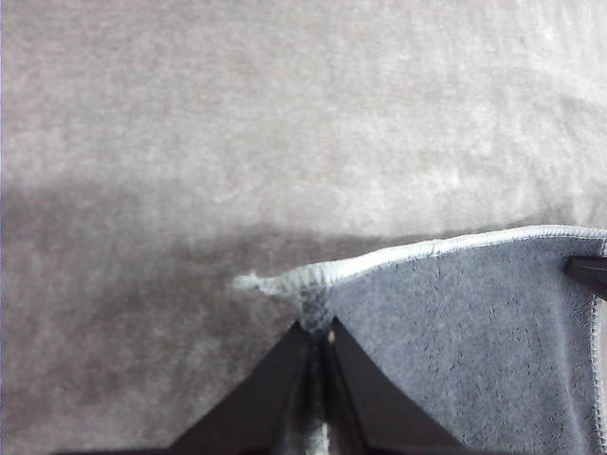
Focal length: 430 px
> Estimate the camera's range to the spot at pixel (446, 282). (Unit: m)
about 0.190 m
> Estimate how far from the lens the spot at pixel (269, 354) is. (Unit: m)
about 0.101 m
> Who is nearer to the camera, the spot at pixel (273, 309) or the spot at pixel (436, 92)?
the spot at pixel (273, 309)
> What's the distance to the spot at pixel (291, 320) from the camera position? (Unit: m)
about 0.140 m
> the spot at pixel (567, 125) further than 0.1 m from cam
(yes/no)
yes
> How far does the camera sit from the spot at pixel (30, 208)? (Unit: m)
about 0.102 m
> Now find how far the spot at pixel (436, 92) is from the spot at pixel (30, 208). (Unit: m)
about 0.171 m
